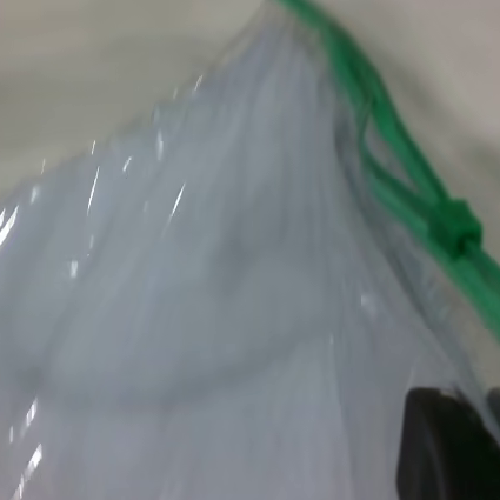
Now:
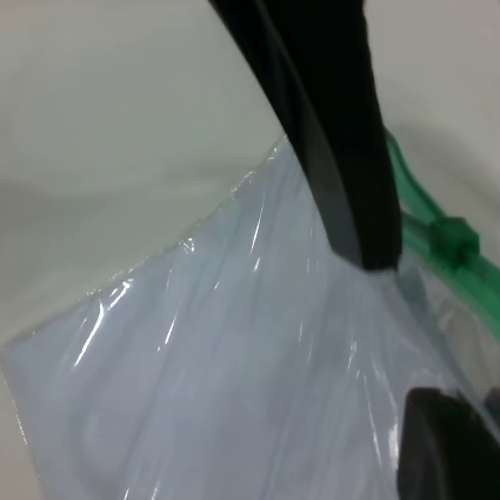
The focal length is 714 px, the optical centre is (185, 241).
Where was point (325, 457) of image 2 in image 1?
[247, 354]
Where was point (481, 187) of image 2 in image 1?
[411, 82]
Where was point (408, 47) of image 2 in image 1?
out of view
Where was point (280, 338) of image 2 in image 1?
[204, 238]
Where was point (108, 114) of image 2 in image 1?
[25, 7]
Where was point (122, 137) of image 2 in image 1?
[41, 31]
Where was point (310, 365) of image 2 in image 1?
[233, 264]
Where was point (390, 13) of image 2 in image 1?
out of view
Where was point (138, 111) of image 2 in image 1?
[57, 3]
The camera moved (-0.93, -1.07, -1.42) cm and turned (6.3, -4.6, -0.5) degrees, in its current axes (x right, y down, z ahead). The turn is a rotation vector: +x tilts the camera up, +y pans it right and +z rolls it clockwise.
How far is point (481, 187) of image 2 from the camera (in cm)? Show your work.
Match in image 1: (411, 82)
Lens distortion: small
Without the rotation = (411, 82) rotated by (-6.3, 4.6, 0.5) degrees = (472, 162)
Disparity in y = 162 - 187 = -25 px
Pixels from centre = 162 - 241 = -79 px
Depth = (focal length * move down - pixels from centre * move ahead) / disparity = (714 * (-1.07) - (-79) * (-1.42)) / (-25) = (-763.98 - 112.18) / (-25) = -876.16 / (-25) = 35.0 cm
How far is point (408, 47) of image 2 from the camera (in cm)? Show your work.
Match in image 1: out of view, so can't triangulate
Depth: about 42.5 cm
